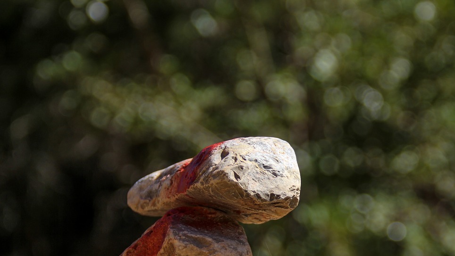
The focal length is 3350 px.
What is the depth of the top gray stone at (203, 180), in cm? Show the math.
Edge pixels: (129, 189), (300, 189)
Real size ≈ 14.8 cm
Size in pixels = 300 - 129 = 171 px
Distance = focal length × real size / size in pixels = 3350 × 14.8 / 171 = 289.9 cm
